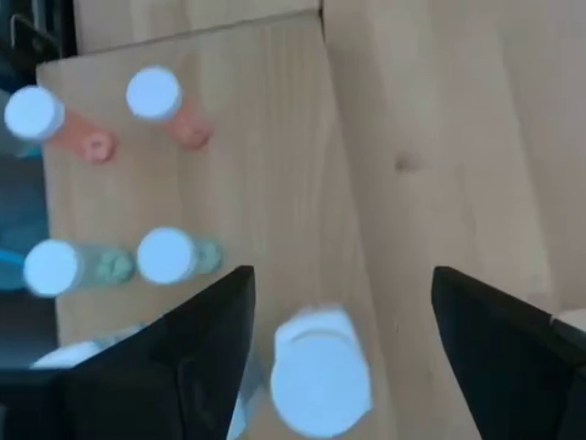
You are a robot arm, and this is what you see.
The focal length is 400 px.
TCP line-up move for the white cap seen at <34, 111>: Left by 15.2cm / up by 3.7cm.
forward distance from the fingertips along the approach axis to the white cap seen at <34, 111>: 10.9cm.
